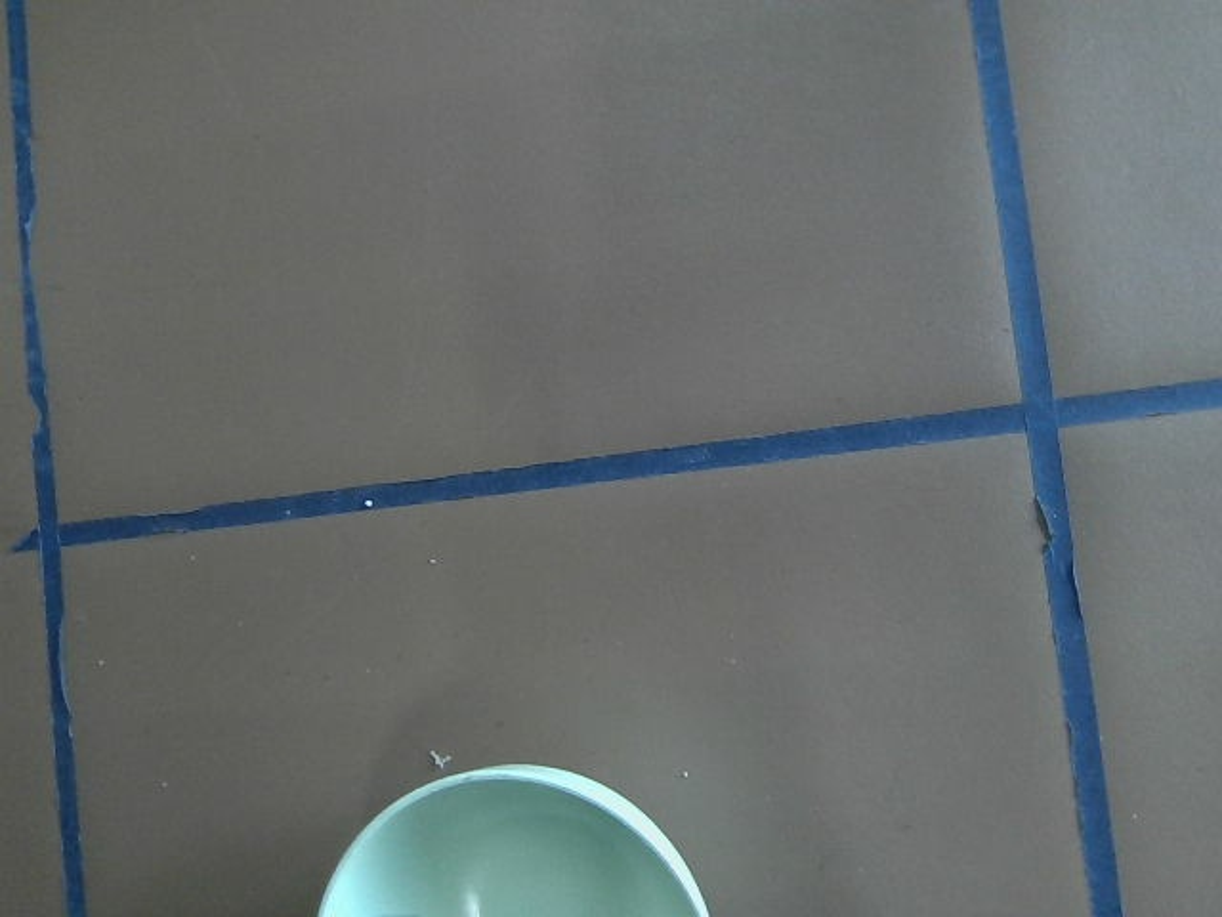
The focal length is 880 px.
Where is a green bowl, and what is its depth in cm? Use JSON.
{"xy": [520, 839], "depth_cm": 32.4}
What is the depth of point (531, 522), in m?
0.341
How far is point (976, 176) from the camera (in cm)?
31.4
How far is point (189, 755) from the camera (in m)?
0.365
